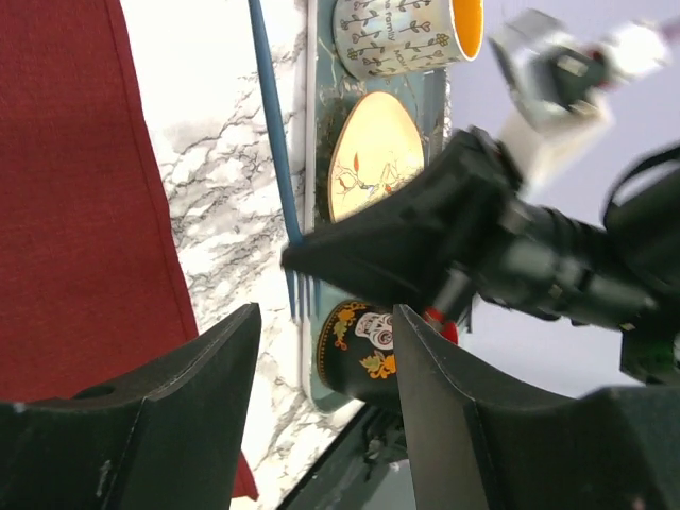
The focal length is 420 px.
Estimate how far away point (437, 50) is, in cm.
35.9
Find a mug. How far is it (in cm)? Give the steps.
Pixel: (386, 37)
Endpoints: (335, 39), (481, 39)
Size in pixels = 481 − 335 = 146 px
Physical size ≈ 13.9 cm
Depth = focal length × physical size ÷ size in pixels = 420 × 13.9 ÷ 146 = 40.0 cm
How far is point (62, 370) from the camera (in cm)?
23.0
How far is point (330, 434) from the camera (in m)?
0.474
